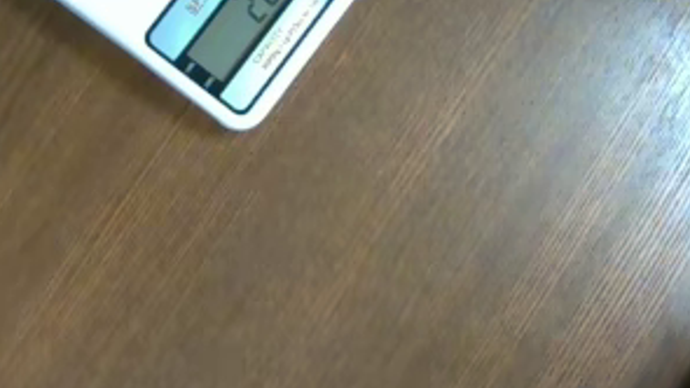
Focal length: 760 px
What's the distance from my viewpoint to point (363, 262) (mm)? 348
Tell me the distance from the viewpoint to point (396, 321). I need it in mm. 348
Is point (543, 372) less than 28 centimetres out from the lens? Nope.
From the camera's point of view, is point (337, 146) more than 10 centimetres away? Yep.
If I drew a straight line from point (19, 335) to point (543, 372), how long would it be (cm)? 23.2
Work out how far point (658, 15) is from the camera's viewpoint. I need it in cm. 37.7
